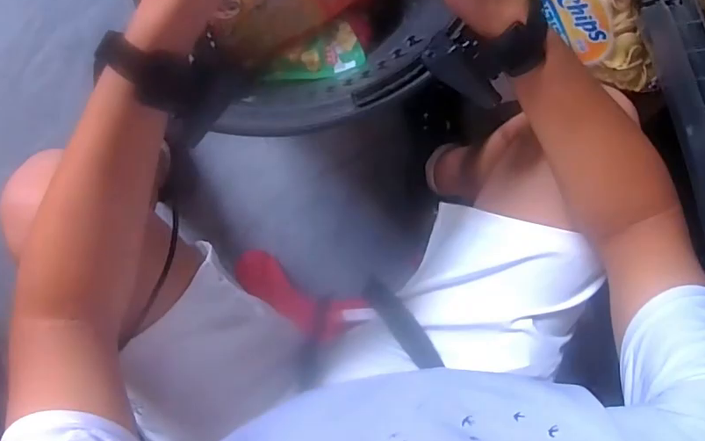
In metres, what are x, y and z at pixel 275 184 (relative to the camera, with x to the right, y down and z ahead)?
(-0.136, -0.064, 0.945)

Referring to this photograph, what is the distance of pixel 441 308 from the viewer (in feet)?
1.849

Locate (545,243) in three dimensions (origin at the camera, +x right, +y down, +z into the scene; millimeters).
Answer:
(187, 27, 504)

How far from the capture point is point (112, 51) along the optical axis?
30.8 centimetres

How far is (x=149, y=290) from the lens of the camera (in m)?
0.406

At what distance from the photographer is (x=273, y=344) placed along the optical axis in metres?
0.561

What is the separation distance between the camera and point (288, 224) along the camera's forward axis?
0.950 metres

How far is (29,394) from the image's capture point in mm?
290

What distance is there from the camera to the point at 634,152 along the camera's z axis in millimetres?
393

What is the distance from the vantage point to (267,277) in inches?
37.48

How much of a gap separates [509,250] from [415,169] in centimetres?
43.1

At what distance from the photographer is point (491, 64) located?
384 millimetres

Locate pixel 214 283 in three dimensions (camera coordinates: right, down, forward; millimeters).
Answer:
(-136, 65, 529)

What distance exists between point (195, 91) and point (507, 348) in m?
0.385
